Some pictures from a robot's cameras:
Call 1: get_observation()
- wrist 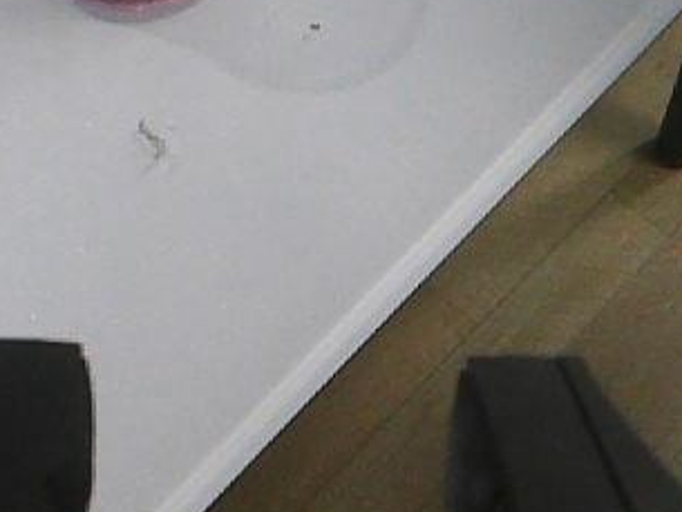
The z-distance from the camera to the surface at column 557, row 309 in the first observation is 1.196 metres.
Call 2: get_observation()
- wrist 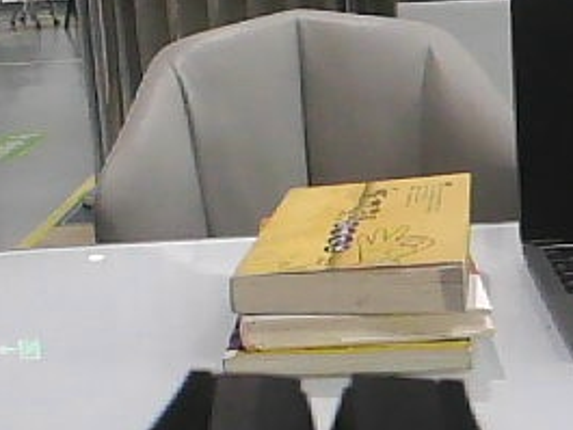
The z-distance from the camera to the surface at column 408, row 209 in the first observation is 0.367 metres.
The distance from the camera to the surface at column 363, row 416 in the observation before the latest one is 1.144 metres.
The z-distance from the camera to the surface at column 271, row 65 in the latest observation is 1.183 metres.
